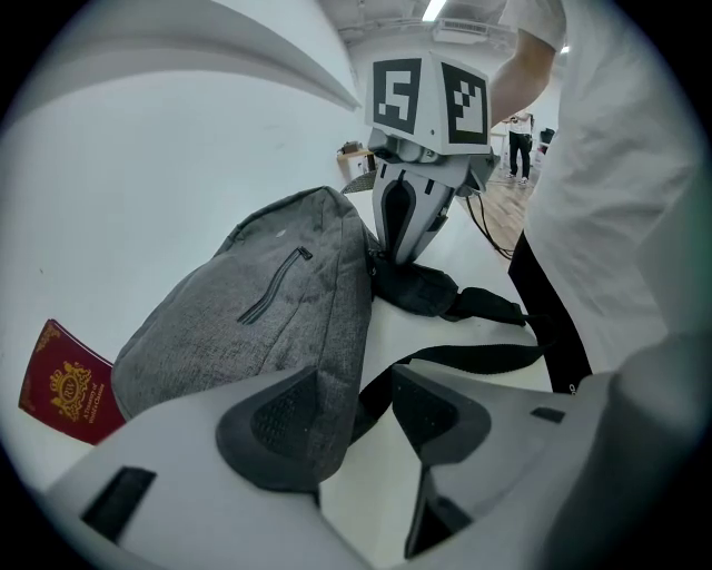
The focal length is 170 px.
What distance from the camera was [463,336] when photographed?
0.14 m

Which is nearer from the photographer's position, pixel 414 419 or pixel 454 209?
pixel 414 419

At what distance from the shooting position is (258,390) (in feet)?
0.18

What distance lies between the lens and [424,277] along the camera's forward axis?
0.18m

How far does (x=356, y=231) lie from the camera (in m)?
0.20

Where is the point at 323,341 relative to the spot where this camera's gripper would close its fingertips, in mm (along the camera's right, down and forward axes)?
(-30, -14, 4)

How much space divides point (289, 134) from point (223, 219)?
67.0cm

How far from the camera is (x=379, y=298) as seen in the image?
0.19m

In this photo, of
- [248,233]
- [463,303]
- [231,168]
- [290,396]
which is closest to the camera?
[290,396]

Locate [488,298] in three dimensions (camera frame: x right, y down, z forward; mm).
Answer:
(144, 15, 152)

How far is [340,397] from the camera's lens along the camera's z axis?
3.68 inches

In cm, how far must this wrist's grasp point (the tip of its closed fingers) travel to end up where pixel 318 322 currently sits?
4.5

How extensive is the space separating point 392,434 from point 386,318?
0.11 meters

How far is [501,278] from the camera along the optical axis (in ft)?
0.56

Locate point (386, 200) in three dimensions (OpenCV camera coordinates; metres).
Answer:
(0.035, -0.093, 0.171)

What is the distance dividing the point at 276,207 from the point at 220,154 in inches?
13.23

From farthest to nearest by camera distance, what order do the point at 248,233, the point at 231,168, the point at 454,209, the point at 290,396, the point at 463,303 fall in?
1. the point at 231,168
2. the point at 248,233
3. the point at 454,209
4. the point at 463,303
5. the point at 290,396

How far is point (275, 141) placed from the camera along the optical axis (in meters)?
0.58

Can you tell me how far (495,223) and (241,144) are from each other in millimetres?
2141

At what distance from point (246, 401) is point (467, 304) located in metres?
0.19

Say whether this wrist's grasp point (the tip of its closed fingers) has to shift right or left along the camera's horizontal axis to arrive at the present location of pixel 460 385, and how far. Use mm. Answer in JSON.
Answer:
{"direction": "right", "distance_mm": 36}

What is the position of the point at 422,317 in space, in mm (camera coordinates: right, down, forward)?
(69, 34, 164)

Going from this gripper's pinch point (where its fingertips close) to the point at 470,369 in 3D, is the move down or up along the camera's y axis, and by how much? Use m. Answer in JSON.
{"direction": "down", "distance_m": 0.023}

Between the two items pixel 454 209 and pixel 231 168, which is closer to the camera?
pixel 454 209

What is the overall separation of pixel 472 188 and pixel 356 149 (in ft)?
5.94

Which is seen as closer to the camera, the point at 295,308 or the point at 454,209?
the point at 295,308

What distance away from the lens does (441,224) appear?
0.15m
